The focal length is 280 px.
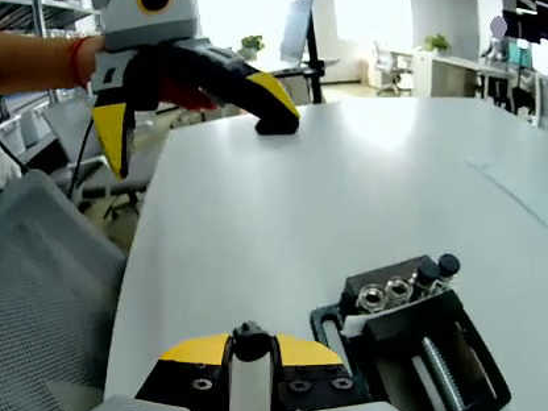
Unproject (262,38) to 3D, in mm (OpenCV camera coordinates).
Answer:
(-84, -1859, 2729)

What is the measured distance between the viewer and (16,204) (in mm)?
192

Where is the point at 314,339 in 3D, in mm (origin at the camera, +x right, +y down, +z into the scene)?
(34, 107, 206)

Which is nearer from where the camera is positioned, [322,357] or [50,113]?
[322,357]

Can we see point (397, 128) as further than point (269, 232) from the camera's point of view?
Yes

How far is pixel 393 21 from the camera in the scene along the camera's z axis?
375.9 centimetres

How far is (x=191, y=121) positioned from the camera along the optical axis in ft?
10.29

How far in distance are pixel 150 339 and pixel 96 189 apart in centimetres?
129.0

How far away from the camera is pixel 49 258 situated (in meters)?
0.21

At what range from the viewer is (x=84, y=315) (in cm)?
21.6

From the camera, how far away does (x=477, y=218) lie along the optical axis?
0.30 metres

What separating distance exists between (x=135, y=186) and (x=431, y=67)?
143.81 inches

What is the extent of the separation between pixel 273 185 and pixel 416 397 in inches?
13.00

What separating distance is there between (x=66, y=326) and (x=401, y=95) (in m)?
4.46

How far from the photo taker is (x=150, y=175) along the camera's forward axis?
4.213ft

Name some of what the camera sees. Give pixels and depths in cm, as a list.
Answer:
- small dark rubber stopper [248, 337]: 11.2 cm
- dark vise [430, 349]: 14.9 cm

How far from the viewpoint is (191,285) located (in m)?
0.26

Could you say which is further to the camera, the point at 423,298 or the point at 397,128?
the point at 397,128
